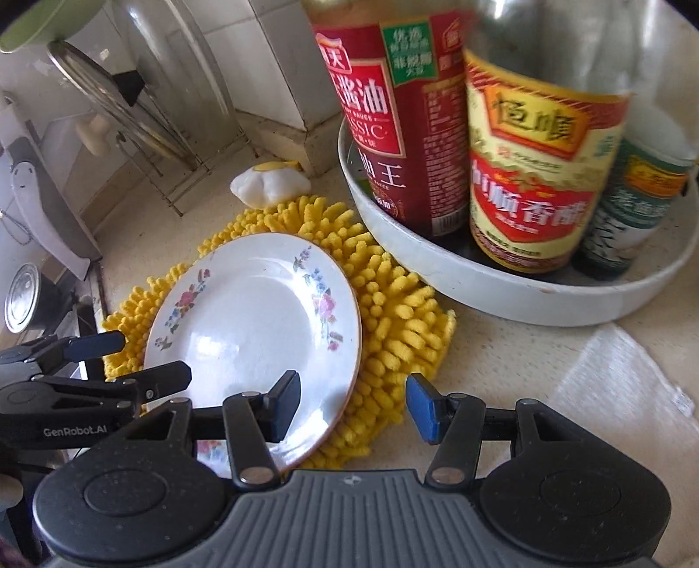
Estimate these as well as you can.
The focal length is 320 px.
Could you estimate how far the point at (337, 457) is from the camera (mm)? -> 160
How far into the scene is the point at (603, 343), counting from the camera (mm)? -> 151
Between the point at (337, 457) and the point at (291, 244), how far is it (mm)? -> 138
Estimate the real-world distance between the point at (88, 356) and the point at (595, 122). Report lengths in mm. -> 318
